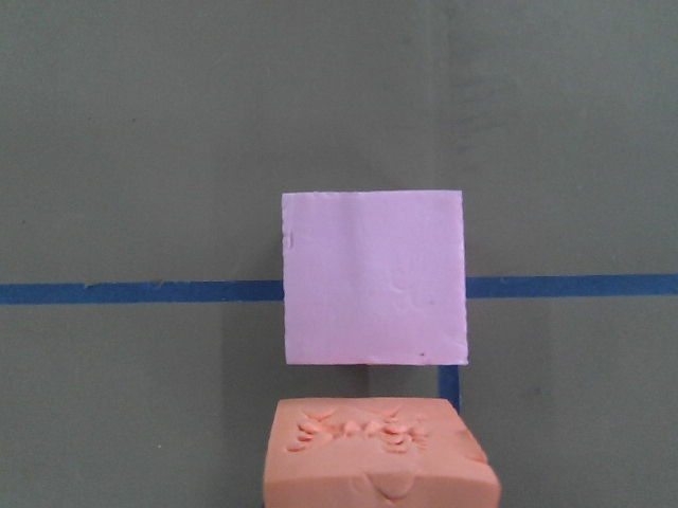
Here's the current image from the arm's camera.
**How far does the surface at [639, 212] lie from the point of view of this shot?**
224 mm

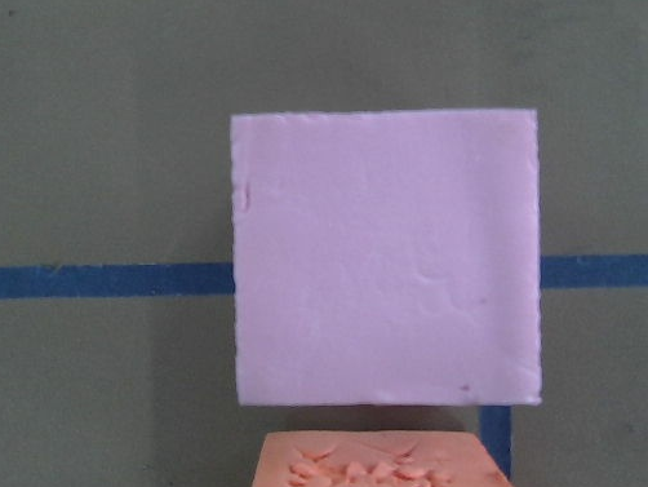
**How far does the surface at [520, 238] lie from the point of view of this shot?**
119 mm

